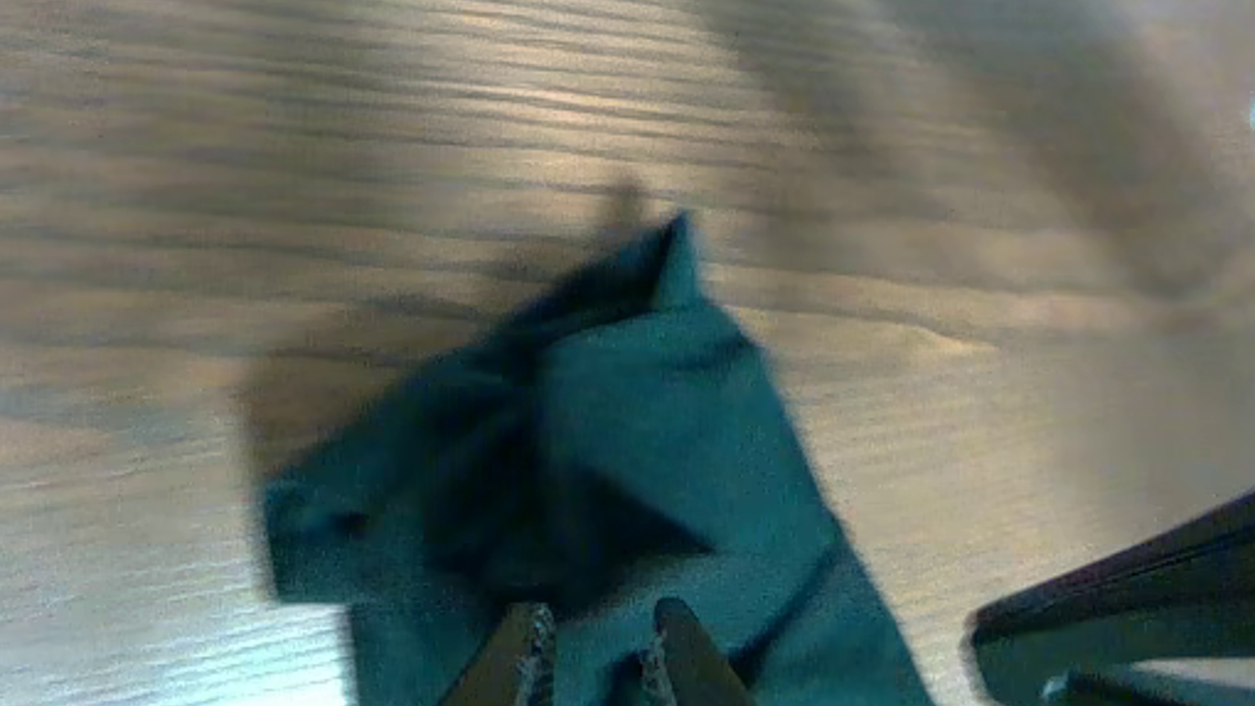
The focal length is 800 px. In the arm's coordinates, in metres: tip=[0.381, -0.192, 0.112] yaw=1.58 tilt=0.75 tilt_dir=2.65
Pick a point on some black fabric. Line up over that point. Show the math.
Black fabric: at (572, 475)
Spot straight below the gripper: (392, 567)
Offset right in the image ≈ 0.045 m
Offset up in the image ≈ 0.024 m
Image right, in the arm's axes = (cos(yaw), sin(yaw)) = (cos(1.58), sin(1.58)) = (-0.009, 1.000)
Image up, in the arm's axes = (-sin(yaw), cos(yaw)) = (-1.000, -0.009)
Move = offset right × image right + offset up × image up = 0.045 × (-0.009, 1.000) + 0.024 × (-1.000, -0.009) = (-0.024, 0.045) m
Goal = tip + move = (0.381, -0.192) + (-0.024, 0.045) = (0.357, -0.147) m
Distance to move = √((-0.024)² + 0.045²) = 0.051 m
Lined up to begin with (within 0.02 m)? 0.051 ≥ 0.02, so no
